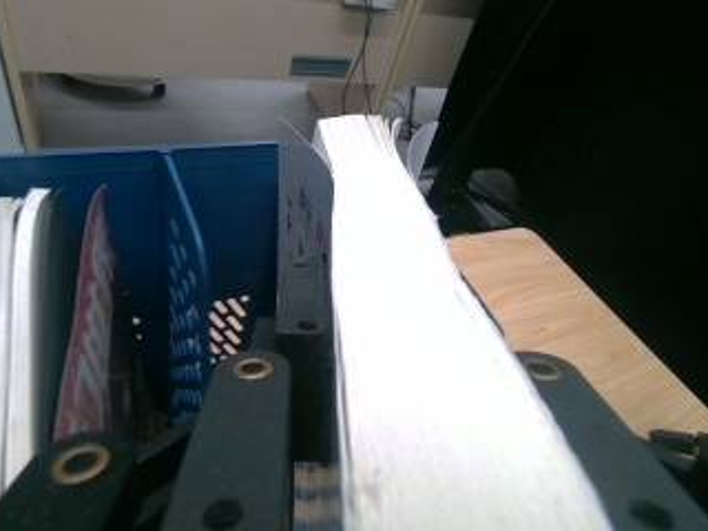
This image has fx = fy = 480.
[request] Based on this photo, what's the distance between the book @ (408, 332) and the blue file box @ (127, 209)? In m, please.
[reply] 0.23
[request] Between the surface at (290, 89) and the blue file box @ (127, 209), which is nearer the lens?
[reply] blue file box @ (127, 209)
[request] What's the camera depth reading for the surface at (109, 454)? In m, please.
[reply] 0.06
[request] Determine whether the book @ (408, 332) is located at a distance greater than 0.05 meters from the camera.
[reply] Yes.
[request] Less than 2 meters between the lens and the surface at (558, 246)?
[reply] Yes.
